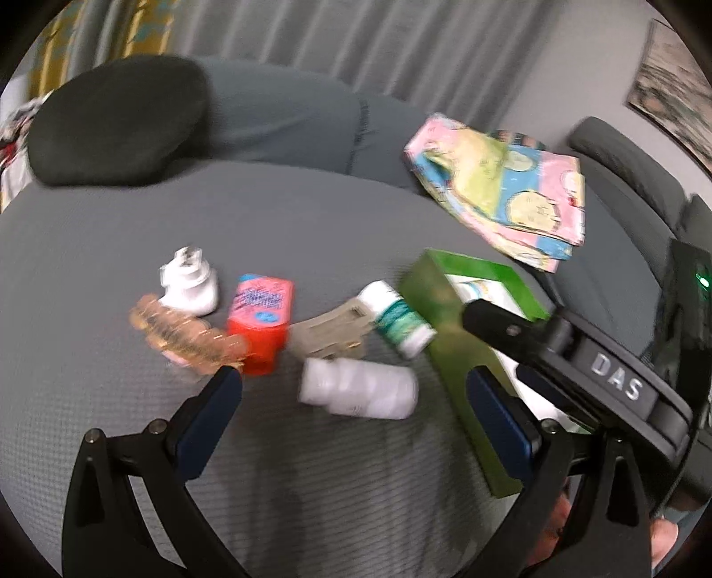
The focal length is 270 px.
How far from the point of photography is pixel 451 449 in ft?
0.690

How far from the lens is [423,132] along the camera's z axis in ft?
1.897

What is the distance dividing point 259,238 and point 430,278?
0.205 m

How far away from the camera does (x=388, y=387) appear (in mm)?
187

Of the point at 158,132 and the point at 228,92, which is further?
the point at 228,92

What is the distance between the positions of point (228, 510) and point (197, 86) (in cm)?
52.9

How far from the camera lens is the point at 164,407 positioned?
0.490 ft

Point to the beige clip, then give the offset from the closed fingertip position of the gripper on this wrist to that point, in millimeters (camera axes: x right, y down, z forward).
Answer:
(331, 331), offset (-20, -2, 102)

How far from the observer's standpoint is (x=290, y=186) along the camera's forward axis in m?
0.444

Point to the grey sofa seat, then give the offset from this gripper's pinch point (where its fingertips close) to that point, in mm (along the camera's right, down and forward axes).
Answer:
(311, 222), offset (-64, -138, 253)

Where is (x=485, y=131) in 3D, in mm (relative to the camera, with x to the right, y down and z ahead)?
(672, -842, 1124)

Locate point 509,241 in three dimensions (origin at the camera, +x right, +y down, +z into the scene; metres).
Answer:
(0.411, -0.139, 0.645)

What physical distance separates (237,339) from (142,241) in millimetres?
191

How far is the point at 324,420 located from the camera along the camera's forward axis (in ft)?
0.641

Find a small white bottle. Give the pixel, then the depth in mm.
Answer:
[192, 284], 197 mm

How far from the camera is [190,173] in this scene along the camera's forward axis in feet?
1.202

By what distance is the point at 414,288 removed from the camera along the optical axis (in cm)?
30.1

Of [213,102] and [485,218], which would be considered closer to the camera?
[213,102]

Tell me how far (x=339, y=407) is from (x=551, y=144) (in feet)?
4.444

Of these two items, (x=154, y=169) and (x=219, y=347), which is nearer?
(x=219, y=347)

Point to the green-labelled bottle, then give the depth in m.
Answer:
(398, 320), 0.253 m

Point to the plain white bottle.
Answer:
[358,393]
